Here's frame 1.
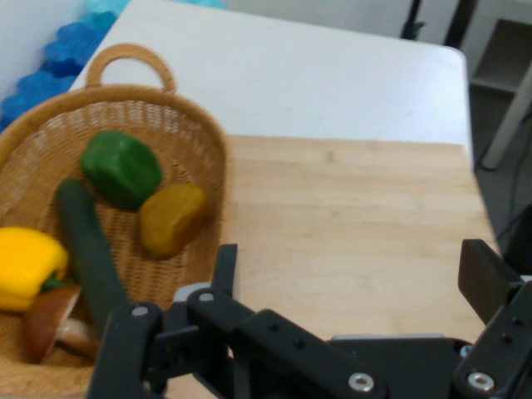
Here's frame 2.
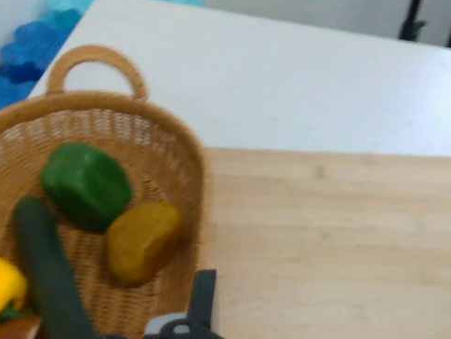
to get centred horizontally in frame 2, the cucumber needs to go right.
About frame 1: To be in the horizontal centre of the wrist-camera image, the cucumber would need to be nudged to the right.
